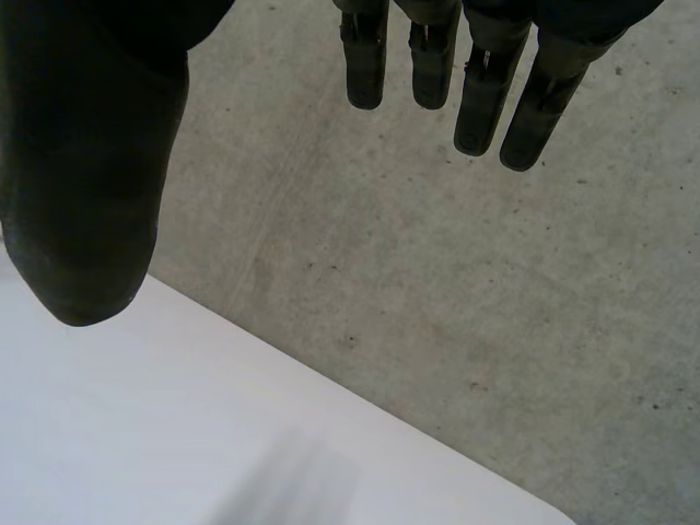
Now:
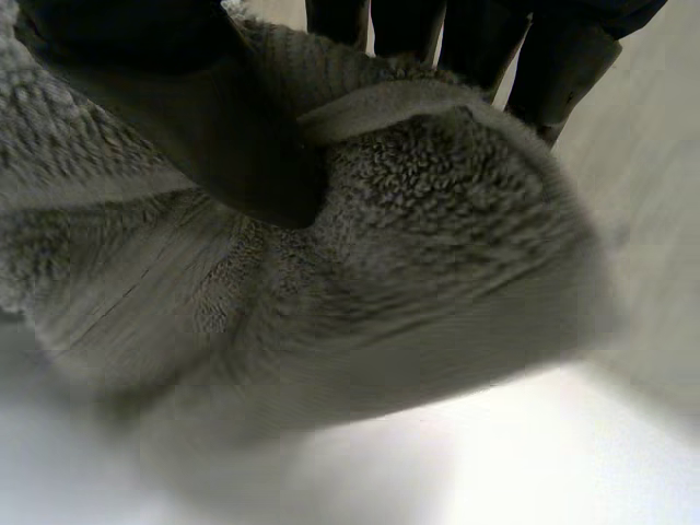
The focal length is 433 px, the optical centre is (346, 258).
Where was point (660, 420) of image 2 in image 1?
[393, 438]
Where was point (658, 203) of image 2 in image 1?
[393, 269]
